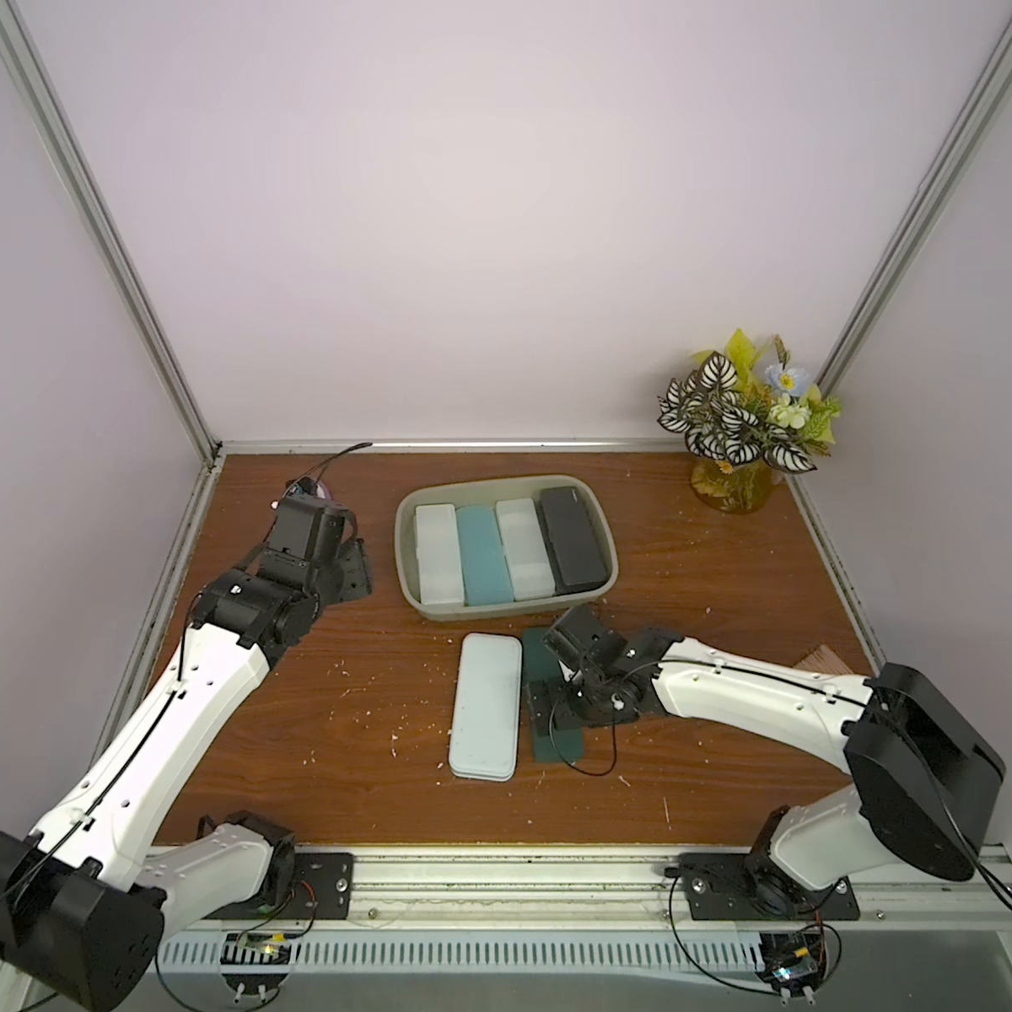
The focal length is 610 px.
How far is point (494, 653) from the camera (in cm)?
91.7
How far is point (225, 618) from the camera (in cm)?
52.0
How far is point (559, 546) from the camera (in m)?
1.03
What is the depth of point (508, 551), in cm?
104.7
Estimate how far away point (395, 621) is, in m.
0.99
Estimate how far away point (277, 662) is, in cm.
54.2
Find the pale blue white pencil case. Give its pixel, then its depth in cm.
(488, 675), 90.3 cm
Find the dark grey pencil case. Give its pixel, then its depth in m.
(577, 557), 1.010 m
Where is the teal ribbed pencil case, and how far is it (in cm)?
(485, 567), 103.5 cm
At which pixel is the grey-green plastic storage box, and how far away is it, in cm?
(523, 542), 105.6 cm
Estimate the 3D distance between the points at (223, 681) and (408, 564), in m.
0.58
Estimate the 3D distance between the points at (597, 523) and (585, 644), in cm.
40.6
